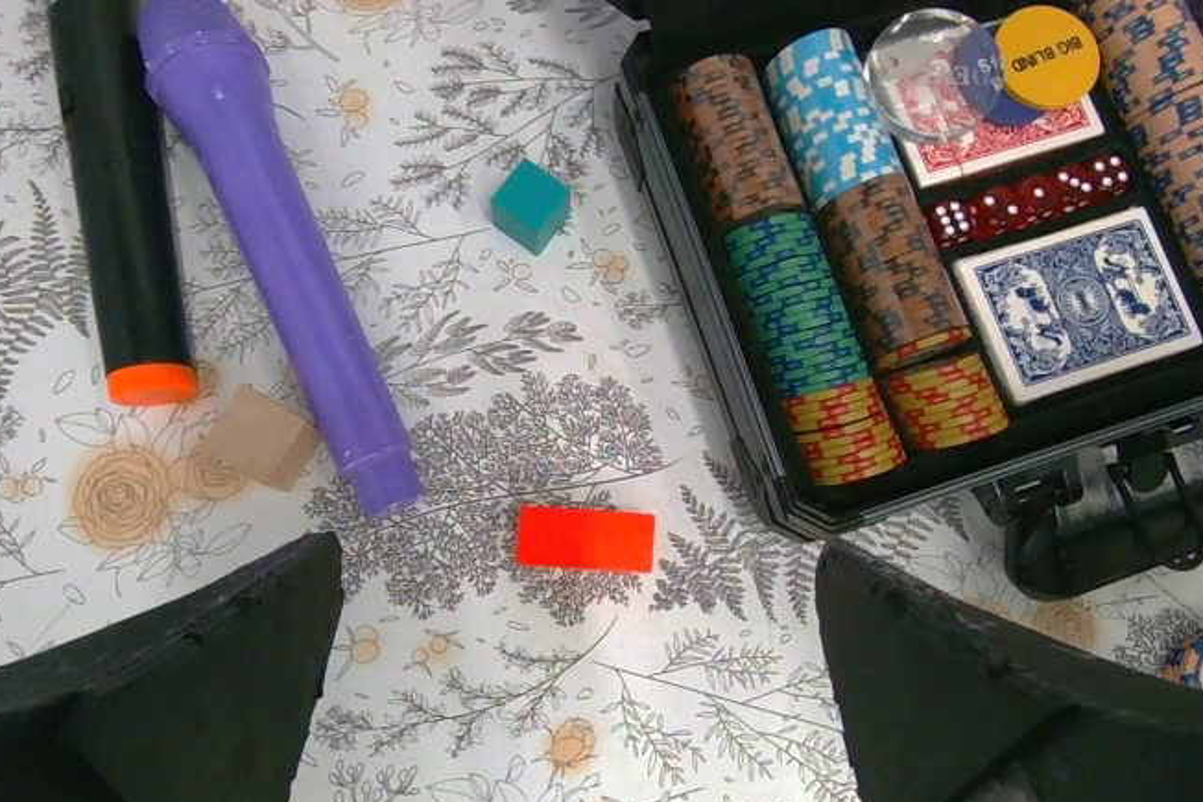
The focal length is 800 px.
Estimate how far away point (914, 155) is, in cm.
34.1
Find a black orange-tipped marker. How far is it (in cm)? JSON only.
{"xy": [120, 203], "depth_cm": 31.8}
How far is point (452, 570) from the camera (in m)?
0.330
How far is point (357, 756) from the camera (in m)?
0.317
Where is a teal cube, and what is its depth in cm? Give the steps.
Pixel: (532, 203)
Opposite edges: (508, 236), (553, 176)
Span in pixels = sqrt((553 - 508)^2 + (236 - 176)^2) = 75 px
Physical span ≈ 3.2 cm
Depth = focal length * physical span / span in pixels = 800 * 3.2 / 75 = 34.1 cm
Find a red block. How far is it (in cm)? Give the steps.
Pixel: (585, 537)
Opposite edges: (517, 535), (653, 543)
Span in pixels = sqrt((653 - 517)^2 + (543 - 535)^2) = 136 px
Physical span ≈ 5.5 cm
Depth = focal length * physical span / span in pixels = 800 * 5.5 / 136 = 32.4 cm
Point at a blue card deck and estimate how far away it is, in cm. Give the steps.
Pixel: (1074, 301)
Opposite edges: (1055, 233), (1103, 376)
Span in pixels = sqrt((1103 - 1055)^2 + (376 - 233)^2) = 151 px
Physical span ≈ 6.5 cm
Depth = focal length * physical span / span in pixels = 800 * 6.5 / 151 = 34.4 cm
